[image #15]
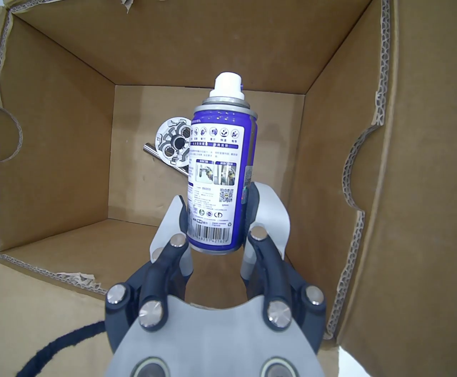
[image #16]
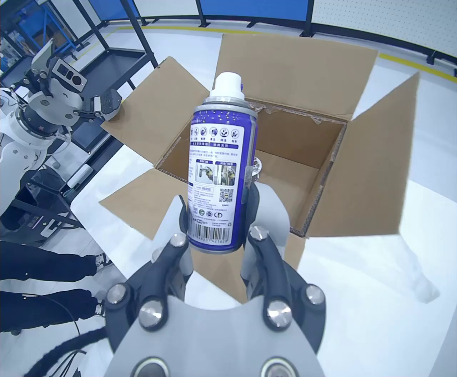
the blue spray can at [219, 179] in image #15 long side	11.1cm.
